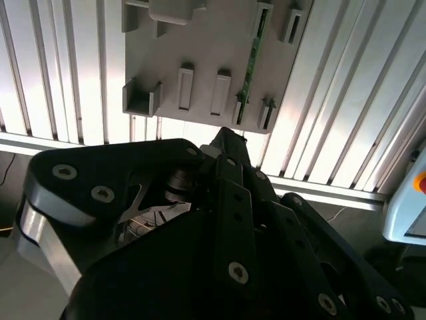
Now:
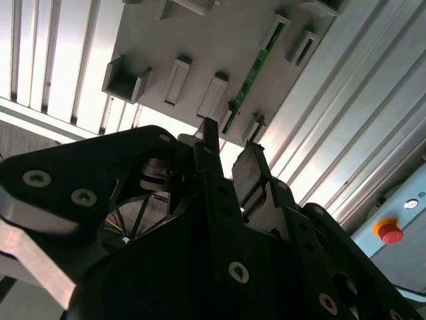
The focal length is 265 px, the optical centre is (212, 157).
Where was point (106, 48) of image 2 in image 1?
[119, 76]
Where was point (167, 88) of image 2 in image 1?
[178, 96]
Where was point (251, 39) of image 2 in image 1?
[242, 31]
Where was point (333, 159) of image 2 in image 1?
[354, 122]
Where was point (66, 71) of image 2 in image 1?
[91, 103]
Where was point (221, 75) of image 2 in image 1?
[223, 71]
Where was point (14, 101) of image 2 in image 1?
[57, 139]
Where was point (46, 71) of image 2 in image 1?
[76, 108]
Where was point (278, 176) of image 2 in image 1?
[303, 152]
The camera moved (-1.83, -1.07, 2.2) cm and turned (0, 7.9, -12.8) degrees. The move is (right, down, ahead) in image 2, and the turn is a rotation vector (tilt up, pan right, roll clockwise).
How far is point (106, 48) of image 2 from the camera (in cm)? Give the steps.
In image 1: (119, 76)
Lens distortion: small
With the camera's turn undone = (119, 76) rotated by (0, -7.9, 12.8) degrees = (98, 48)
Parallax in x = 98 − 106 = -8 px, too small to triangulate
Depth ≈ 30.8 cm
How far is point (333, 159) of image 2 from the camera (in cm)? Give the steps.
In image 1: (354, 122)
Lens distortion: small
With the camera's turn undone = (354, 122) rotated by (0, -7.9, 12.8) degrees = (314, 151)
Parallax in x = 314 − 333 = -19 px
Pixels from centre = 314 − 212 = 102 px
Depth = (focal length × move right − pixels from centre × move ahead) / parallax = (265 × (-1.83) − 102 × 2.2) / (-19) = (-484.95 − 224.4) / (-19) = -709.35 / (-19) = 37.3 cm
